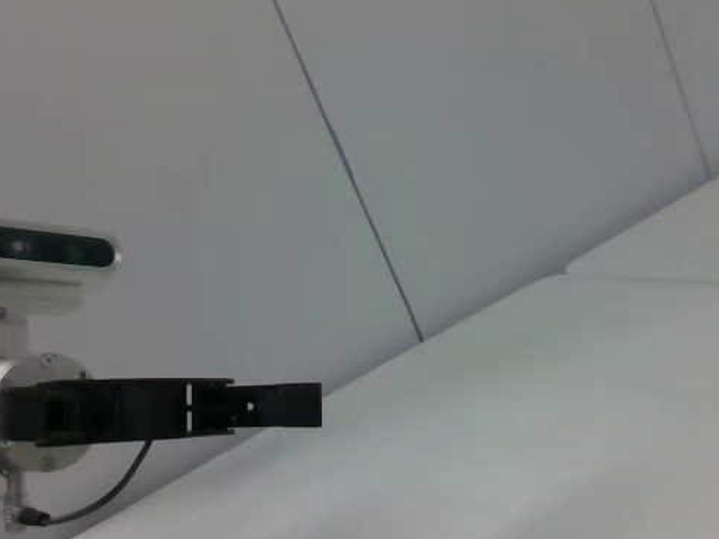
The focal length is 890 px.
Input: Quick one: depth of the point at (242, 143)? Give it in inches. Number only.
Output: 34.8
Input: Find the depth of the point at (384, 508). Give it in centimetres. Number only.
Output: 59.4
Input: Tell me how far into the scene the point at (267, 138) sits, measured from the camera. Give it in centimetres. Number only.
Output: 89.1
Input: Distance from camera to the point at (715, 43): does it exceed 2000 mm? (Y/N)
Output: N
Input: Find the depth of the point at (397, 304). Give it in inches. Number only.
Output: 37.3
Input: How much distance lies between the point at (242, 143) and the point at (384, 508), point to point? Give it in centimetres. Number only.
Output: 42.6
